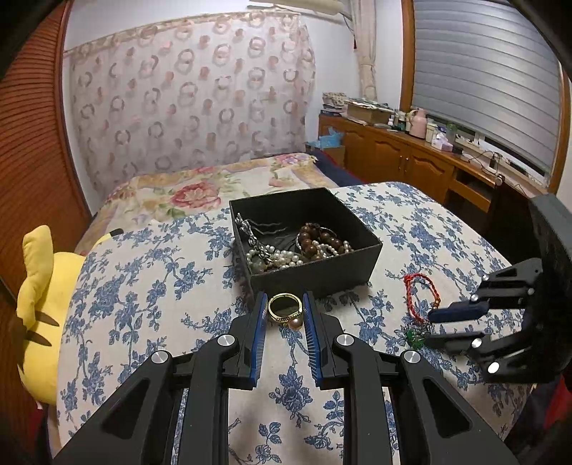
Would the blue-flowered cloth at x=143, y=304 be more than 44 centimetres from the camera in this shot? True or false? false
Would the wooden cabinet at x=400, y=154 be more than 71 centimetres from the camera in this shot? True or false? true
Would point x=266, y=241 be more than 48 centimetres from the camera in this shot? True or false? false
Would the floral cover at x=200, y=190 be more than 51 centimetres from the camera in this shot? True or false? true
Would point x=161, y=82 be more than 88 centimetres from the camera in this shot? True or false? true
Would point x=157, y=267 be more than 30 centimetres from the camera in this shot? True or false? false
